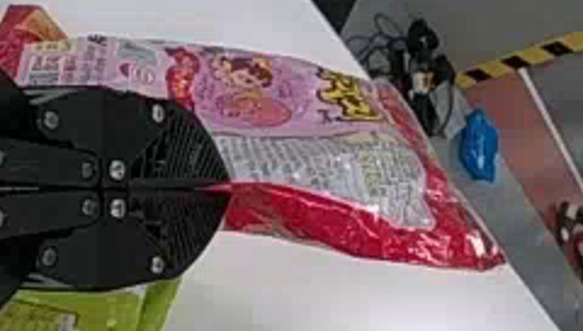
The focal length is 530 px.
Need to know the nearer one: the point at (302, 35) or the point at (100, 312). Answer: The point at (100, 312).
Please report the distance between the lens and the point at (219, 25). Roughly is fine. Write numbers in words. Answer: Four hundred seventy-eight millimetres.
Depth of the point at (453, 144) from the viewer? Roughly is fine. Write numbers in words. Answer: Two thousand two hundred ninety-four millimetres.
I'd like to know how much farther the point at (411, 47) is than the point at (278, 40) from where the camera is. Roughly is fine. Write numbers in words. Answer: One thousand six hundred eleven millimetres.
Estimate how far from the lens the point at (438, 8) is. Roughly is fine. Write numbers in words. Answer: Two thousand one hundred ninety-three millimetres.
